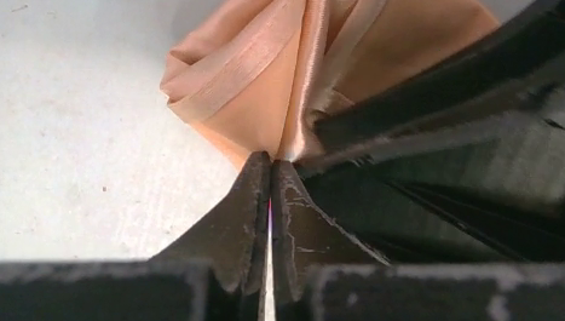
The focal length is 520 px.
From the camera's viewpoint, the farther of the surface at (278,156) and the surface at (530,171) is the surface at (278,156).
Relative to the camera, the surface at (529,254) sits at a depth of 12.5 cm.
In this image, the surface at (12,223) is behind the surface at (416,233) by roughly 4.9 cm.
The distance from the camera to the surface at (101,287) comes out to 3.4 cm.
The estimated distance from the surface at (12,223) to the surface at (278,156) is 10.6 cm.
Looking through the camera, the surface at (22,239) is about 19.2 cm away.
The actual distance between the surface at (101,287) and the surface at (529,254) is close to 11.6 cm.
